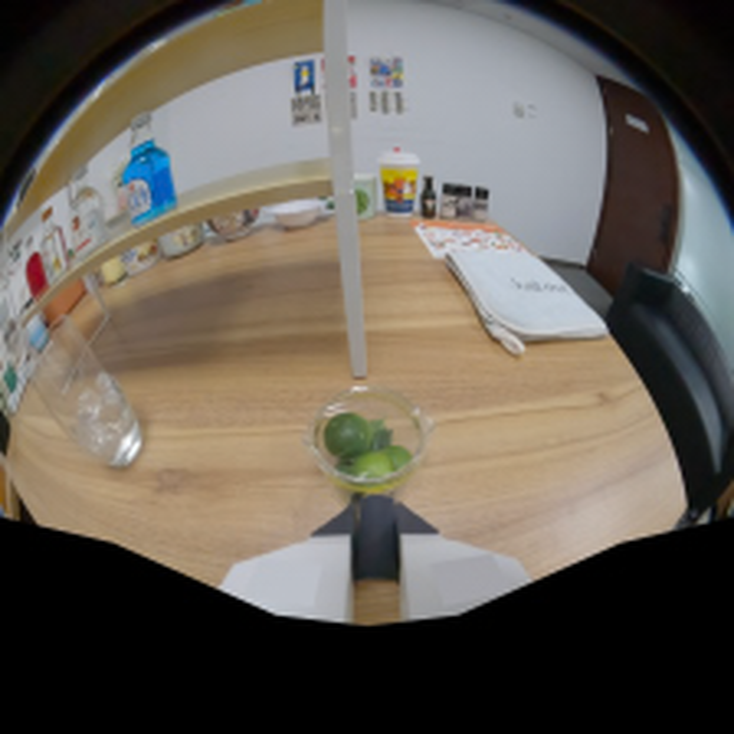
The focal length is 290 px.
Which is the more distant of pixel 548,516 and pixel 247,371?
Pixel 247,371.
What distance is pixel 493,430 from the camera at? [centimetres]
~20.0 centimetres.
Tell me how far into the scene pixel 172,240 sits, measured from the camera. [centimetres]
~46.5 centimetres.
